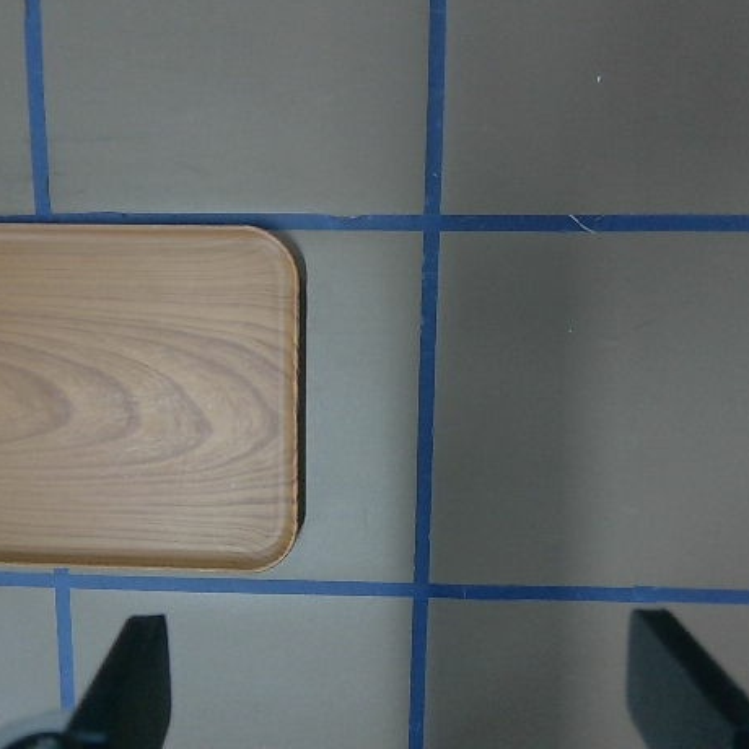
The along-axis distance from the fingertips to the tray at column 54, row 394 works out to 13.0 inches.
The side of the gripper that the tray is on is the left.
